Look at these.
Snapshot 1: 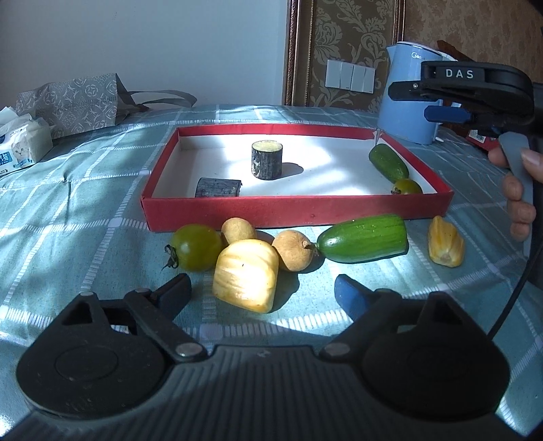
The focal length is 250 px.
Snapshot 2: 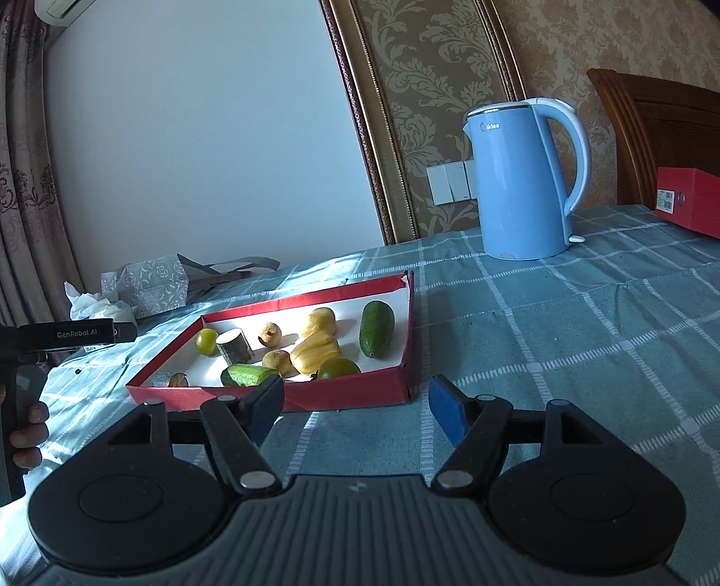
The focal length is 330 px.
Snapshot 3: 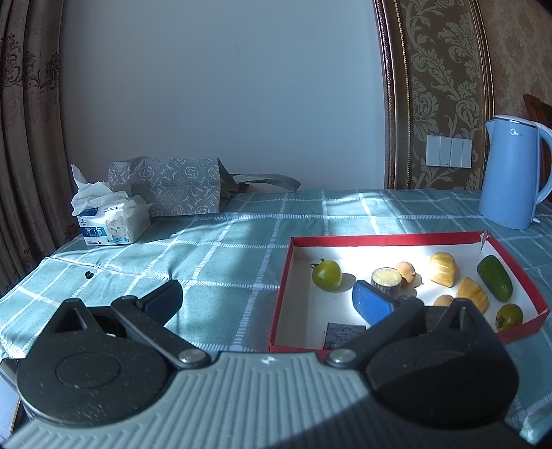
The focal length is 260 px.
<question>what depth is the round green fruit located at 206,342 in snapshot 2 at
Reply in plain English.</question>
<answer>I'd say 394 mm.</answer>
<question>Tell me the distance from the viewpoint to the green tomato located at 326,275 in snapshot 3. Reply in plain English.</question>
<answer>It's roughly 275 mm from the lens.</answer>
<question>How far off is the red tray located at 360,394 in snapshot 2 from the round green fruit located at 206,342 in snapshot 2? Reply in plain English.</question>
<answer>roughly 247 mm</answer>
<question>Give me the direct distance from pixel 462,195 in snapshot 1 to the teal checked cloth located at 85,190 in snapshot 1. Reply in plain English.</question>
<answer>That's roughly 509 mm.</answer>
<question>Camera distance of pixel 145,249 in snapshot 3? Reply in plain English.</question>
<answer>Roughly 419 mm.</answer>
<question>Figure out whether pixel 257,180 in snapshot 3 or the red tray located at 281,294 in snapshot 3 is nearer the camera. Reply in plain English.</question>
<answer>I'd say the red tray located at 281,294 in snapshot 3.</answer>
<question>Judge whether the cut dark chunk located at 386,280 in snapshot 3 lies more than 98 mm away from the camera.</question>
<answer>yep</answer>
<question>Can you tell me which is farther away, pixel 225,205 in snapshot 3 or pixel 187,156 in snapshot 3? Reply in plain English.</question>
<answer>Pixel 187,156 in snapshot 3 is more distant.</answer>
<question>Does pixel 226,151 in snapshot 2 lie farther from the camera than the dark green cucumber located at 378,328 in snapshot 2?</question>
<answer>yep</answer>
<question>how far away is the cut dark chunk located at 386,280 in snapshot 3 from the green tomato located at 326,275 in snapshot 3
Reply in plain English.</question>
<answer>68 mm or so.</answer>
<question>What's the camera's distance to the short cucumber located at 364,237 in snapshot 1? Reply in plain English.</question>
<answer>It's 170 mm away.</answer>
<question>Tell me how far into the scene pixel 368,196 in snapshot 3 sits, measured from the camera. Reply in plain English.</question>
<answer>Looks like 569 mm.</answer>
